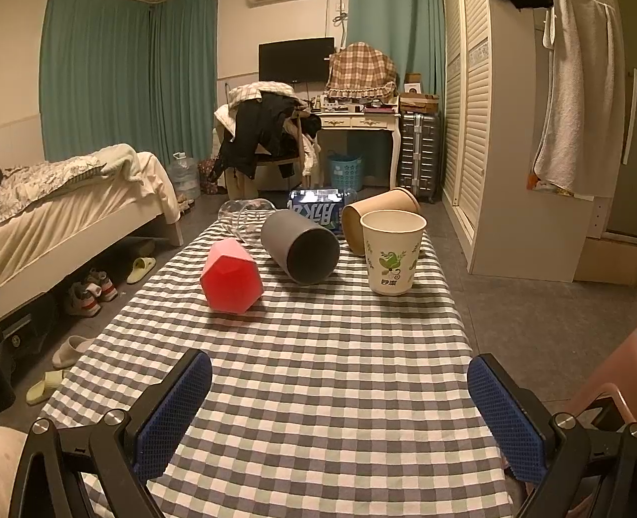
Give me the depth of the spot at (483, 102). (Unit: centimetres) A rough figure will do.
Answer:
122 centimetres
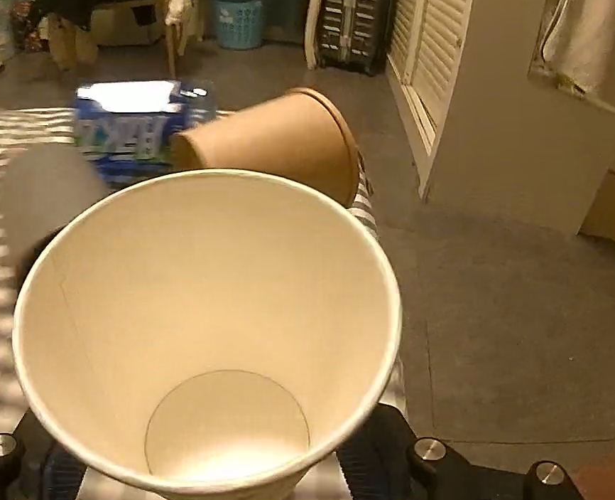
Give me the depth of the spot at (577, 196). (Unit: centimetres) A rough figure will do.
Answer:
122 centimetres
